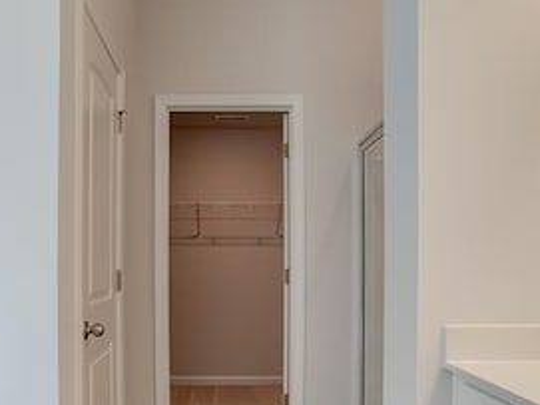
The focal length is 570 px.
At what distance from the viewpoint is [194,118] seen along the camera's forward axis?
5.20 m

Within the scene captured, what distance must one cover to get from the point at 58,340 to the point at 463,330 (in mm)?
1138

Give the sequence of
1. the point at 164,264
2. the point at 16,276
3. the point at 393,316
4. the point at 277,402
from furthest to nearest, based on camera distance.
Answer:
the point at 277,402
the point at 164,264
the point at 393,316
the point at 16,276

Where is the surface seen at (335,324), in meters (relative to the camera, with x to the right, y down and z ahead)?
(0.35, 0.68, 3.12)

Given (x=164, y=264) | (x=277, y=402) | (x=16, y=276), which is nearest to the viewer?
(x=16, y=276)

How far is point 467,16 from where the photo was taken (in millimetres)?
1738

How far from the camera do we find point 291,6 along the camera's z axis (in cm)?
328

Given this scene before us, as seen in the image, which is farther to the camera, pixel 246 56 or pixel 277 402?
pixel 277 402

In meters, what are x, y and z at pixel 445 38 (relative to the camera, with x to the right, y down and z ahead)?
(0.48, -0.45, 1.72)

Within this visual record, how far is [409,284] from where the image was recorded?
67.5 inches

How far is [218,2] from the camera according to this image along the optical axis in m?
3.25

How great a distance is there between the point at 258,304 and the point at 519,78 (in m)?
4.00

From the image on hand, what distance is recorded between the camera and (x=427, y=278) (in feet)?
5.41

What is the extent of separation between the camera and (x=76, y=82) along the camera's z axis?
1.80m

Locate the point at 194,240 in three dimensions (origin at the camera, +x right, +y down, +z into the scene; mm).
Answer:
(-734, 374, 5368)

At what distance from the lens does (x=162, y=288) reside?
9.96ft

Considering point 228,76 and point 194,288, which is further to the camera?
point 194,288

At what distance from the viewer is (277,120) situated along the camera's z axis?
211 inches

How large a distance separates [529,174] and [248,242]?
3868 mm

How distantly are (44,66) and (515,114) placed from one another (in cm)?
133

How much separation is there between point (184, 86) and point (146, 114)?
0.84ft

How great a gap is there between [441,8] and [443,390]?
1074mm

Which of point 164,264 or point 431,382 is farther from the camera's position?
point 164,264
